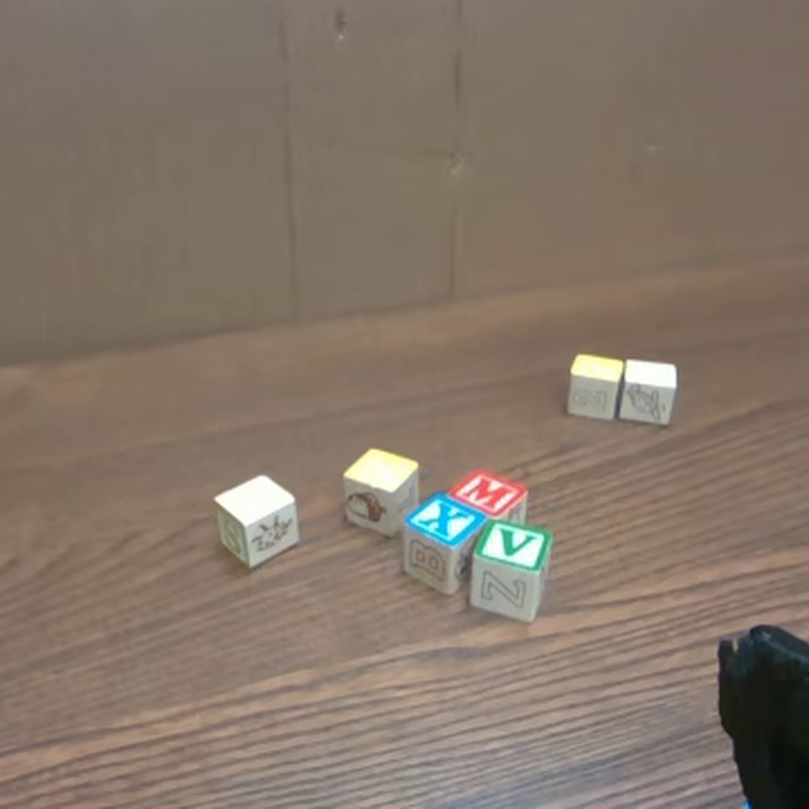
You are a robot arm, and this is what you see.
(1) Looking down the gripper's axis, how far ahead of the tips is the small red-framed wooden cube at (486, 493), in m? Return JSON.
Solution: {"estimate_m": 0.237}
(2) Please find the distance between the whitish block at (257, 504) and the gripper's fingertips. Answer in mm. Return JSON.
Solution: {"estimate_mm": 270}
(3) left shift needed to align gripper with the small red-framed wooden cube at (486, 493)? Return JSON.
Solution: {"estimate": false}
